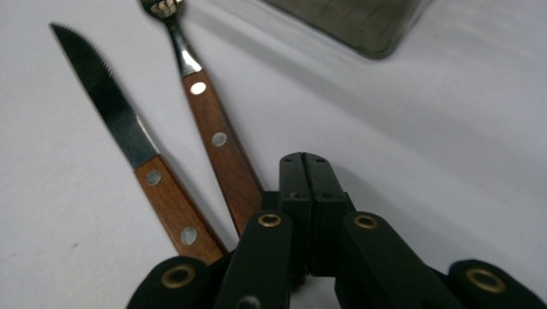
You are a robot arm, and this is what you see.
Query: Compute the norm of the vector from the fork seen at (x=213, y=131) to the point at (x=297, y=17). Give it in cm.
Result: 7.2 centimeters
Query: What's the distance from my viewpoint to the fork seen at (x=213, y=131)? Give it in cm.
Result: 12.1 centimeters
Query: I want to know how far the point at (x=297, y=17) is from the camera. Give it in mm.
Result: 140 millimeters
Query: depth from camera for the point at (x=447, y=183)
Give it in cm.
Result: 10.9 centimeters
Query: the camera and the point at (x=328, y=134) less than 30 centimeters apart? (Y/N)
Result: Y
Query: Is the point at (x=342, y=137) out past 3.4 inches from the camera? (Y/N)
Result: Y
